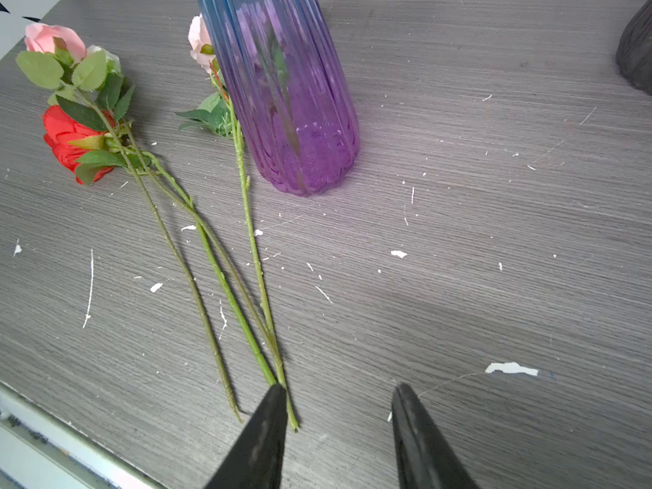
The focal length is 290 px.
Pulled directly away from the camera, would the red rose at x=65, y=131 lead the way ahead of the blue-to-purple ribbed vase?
Yes
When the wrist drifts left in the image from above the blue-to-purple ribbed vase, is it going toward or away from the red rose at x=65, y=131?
Toward
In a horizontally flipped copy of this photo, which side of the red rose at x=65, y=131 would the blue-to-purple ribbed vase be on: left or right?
Left
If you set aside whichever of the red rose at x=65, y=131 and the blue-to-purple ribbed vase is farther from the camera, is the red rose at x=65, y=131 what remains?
No
